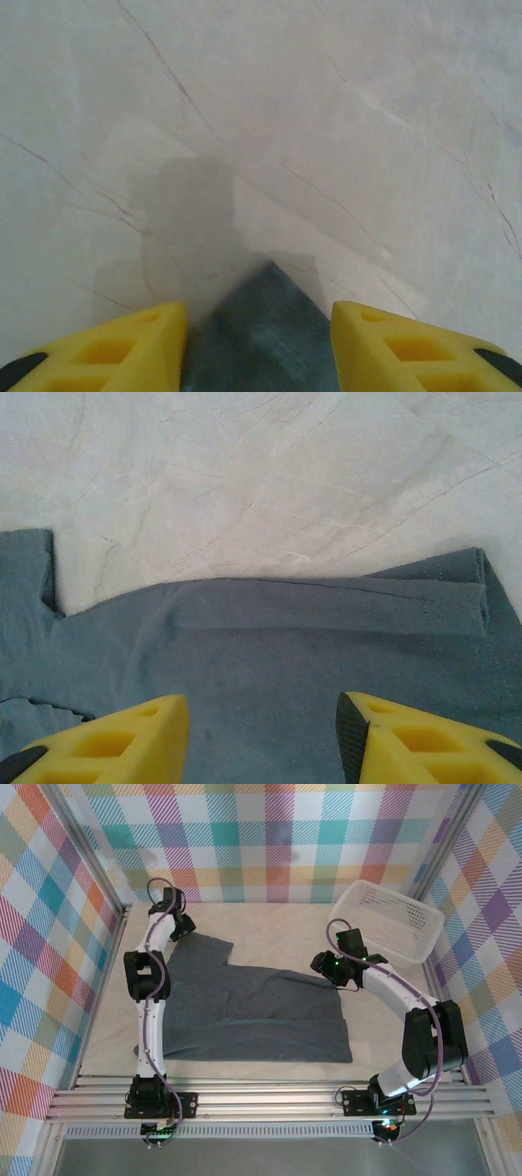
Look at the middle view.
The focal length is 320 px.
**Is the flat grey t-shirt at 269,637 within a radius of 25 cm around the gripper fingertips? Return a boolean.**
true

